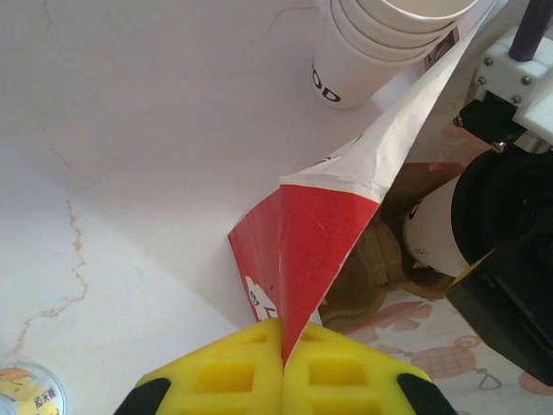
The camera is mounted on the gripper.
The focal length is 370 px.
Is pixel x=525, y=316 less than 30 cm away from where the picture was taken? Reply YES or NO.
YES
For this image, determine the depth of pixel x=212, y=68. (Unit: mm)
Roughly 346 mm from the viewpoint.
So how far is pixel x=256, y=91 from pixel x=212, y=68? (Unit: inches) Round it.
My estimate is 2 in.
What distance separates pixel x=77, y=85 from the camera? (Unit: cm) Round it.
Its depth is about 33 cm.
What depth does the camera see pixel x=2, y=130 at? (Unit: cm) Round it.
It's roughly 31 cm from the lens.
